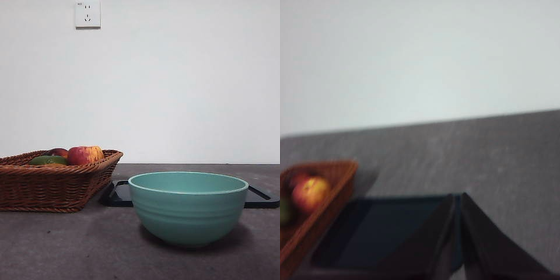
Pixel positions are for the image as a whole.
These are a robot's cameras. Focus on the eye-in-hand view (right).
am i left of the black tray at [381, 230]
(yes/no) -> No.
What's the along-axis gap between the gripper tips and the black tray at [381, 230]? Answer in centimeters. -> Around 28.6 cm.
